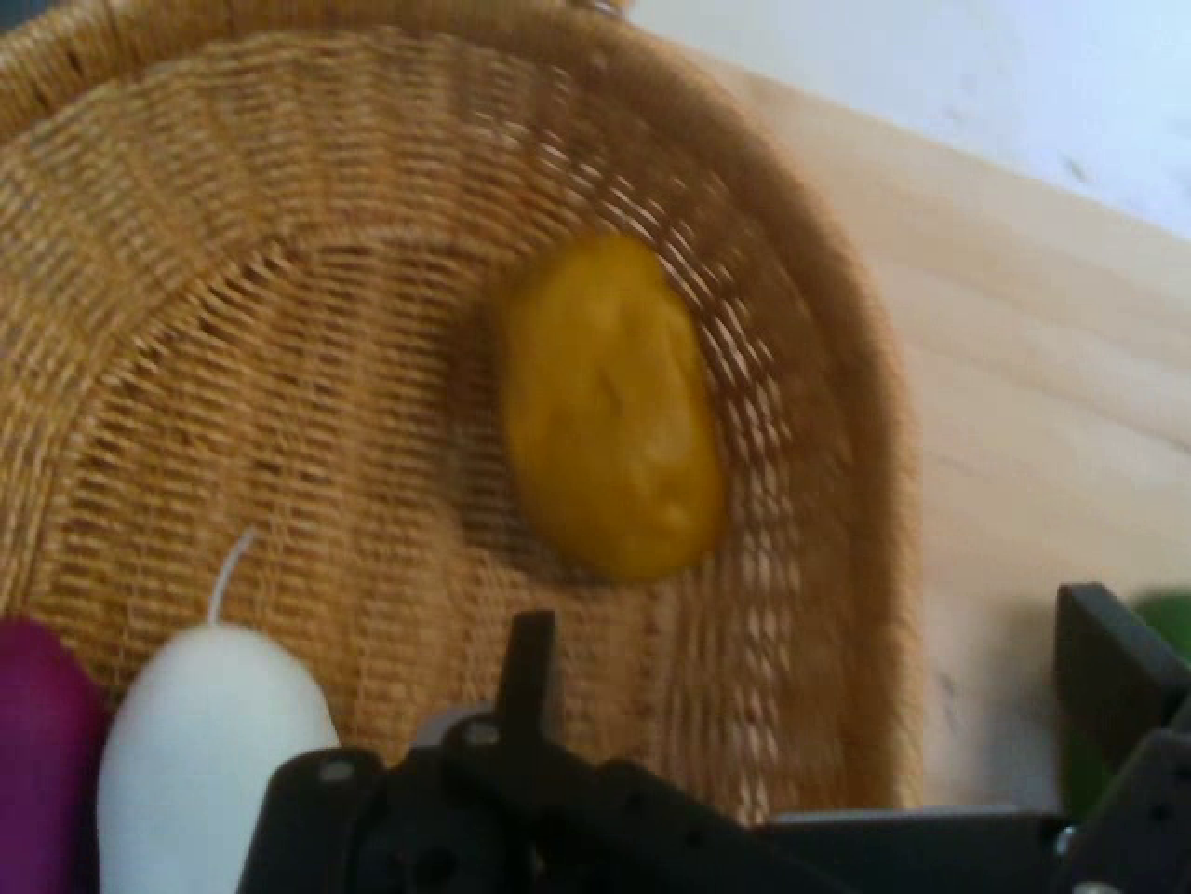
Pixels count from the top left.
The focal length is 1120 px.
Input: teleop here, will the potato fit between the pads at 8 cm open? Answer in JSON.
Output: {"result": true}
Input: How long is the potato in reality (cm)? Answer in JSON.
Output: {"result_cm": 9.0}
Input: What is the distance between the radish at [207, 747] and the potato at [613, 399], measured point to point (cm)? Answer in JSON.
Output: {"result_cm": 12.1}
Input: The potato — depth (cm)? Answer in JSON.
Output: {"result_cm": 27.6}
